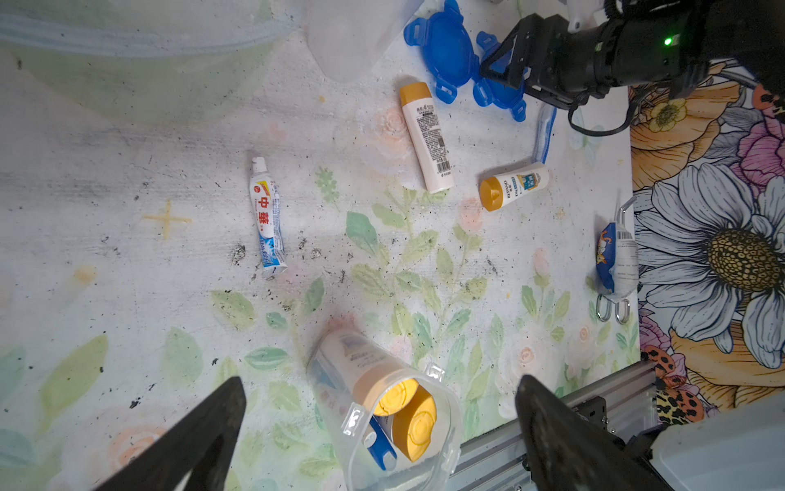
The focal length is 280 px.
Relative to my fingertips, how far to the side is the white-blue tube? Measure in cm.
10 cm left
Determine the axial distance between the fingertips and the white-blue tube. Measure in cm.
16 cm
